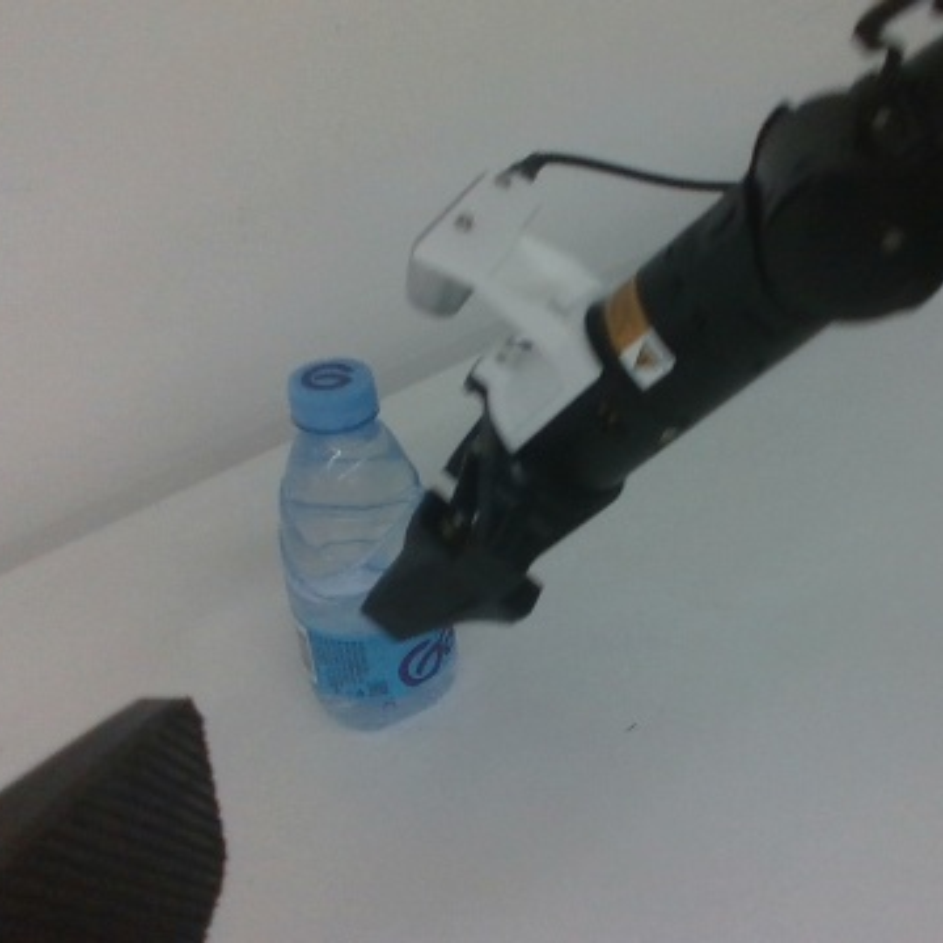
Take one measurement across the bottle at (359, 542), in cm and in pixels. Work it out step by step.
True span ≈ 4.7 cm
Opposite edges: (283, 559), (401, 533)
Span in pixels = sqrt((401 - 283)^2 + (559 - 533)^2) = 121 px
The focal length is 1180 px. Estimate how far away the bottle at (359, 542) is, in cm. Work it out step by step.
Distance = focal length * true span / span in pixels = 1180 * 4.7 / 121 = 45.8 cm
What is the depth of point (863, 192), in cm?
32.4
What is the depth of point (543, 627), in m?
0.573
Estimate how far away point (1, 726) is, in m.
0.535
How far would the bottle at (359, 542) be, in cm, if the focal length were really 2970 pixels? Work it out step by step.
Distance = focal length * true span / span in pixels = 2970 * 4.7 / 121 = 115.4 cm
